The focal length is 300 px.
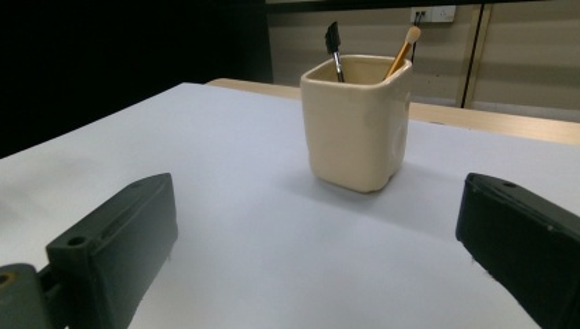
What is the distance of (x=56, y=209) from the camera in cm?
33.4

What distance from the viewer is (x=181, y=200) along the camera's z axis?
318 mm

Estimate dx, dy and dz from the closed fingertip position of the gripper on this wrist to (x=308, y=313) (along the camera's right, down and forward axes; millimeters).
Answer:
(4, 91, 85)

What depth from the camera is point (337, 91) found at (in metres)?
0.238

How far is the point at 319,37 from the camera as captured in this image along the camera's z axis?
5.106ft

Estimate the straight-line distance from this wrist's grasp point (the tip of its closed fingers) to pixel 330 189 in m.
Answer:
0.191

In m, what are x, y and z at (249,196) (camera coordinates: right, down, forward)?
(-0.040, 0.033, 0.308)

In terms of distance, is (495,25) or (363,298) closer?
(363,298)

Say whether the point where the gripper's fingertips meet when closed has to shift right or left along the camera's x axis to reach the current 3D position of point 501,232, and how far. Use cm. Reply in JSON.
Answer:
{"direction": "right", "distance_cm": 4.4}

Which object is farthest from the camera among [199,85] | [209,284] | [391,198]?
[199,85]

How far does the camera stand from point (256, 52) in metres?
1.356

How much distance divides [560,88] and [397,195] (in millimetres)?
1275

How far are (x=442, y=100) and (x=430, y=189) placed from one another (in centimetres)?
129.1

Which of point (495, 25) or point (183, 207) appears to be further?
point (495, 25)

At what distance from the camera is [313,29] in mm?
1547

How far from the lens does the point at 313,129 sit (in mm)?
275

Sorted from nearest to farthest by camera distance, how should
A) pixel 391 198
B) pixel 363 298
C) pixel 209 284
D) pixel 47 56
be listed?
pixel 363 298 < pixel 209 284 < pixel 391 198 < pixel 47 56

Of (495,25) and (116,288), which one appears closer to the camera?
(116,288)

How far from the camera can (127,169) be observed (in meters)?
0.388

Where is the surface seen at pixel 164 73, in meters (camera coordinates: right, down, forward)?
(-0.425, -0.312, 1.015)

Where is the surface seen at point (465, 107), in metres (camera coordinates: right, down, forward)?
(0.807, -0.258, 1.343)

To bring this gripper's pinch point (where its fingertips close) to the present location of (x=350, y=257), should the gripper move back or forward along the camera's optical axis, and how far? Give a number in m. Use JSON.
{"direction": "forward", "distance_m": 0.118}

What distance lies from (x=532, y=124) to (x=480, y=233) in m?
0.413

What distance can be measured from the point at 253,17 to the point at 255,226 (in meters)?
1.243

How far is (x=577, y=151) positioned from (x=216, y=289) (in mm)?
370

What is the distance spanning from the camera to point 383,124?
0.793 feet

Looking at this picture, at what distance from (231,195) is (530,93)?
4.498 ft
